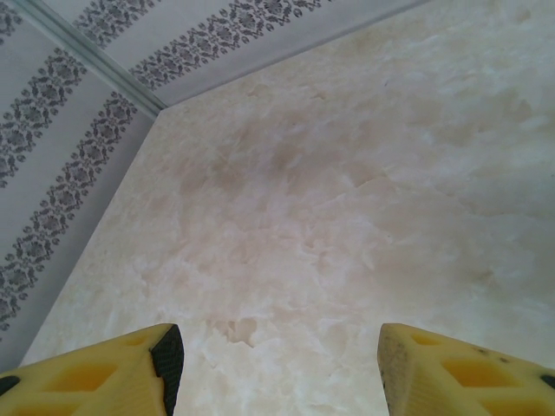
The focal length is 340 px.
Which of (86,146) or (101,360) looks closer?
(101,360)

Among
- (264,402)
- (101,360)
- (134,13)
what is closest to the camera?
(101,360)

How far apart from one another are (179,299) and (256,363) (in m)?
0.16

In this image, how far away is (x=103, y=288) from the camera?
0.57 metres

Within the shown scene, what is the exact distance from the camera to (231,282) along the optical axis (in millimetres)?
385

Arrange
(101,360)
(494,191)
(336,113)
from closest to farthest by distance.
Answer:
(101,360) → (494,191) → (336,113)

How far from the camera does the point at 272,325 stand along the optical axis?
0.32m

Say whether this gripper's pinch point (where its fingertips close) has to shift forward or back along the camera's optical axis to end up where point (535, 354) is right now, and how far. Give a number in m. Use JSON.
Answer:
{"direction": "forward", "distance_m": 0.104}

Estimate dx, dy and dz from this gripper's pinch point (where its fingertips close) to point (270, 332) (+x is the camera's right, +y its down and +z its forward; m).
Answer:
(-0.007, 0.078, 0.225)

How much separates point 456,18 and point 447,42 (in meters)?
0.04

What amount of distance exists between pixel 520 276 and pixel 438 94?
0.20 metres

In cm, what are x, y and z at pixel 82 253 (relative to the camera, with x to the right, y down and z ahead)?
(-40.1, 8.6, 69.6)

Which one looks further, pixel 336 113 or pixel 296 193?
pixel 336 113

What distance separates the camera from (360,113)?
15.38 inches

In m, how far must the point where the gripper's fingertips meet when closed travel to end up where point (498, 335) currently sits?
0.19

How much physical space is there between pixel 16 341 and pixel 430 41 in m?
0.85

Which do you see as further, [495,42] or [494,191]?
[495,42]

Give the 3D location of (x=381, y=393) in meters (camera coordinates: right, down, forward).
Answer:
(0.072, 0.127, 0.236)

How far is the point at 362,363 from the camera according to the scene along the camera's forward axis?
25.4cm

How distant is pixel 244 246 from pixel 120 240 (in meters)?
0.33

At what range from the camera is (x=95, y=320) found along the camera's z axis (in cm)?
53.0

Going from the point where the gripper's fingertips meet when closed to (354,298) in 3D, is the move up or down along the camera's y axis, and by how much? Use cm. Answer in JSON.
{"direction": "down", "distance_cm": 3.7}

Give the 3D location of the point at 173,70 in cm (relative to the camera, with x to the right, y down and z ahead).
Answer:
(-22.9, -30.9, 74.3)

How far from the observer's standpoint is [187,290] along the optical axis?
42.4 centimetres

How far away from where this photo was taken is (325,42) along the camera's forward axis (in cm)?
53.8

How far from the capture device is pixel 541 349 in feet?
0.65

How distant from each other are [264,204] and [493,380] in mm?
356
